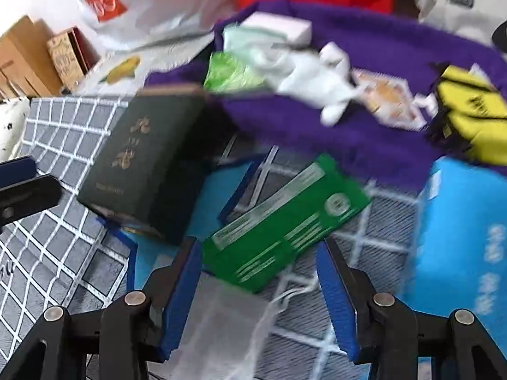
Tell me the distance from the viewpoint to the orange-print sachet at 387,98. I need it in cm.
About 22.9 centimetres.
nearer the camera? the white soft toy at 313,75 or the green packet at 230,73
The white soft toy.
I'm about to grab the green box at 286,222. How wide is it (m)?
About 0.049 metres.
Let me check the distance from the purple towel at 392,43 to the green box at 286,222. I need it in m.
About 0.253 metres.
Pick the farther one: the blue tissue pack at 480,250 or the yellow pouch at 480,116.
The yellow pouch.
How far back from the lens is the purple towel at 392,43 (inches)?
About 11.4 inches.
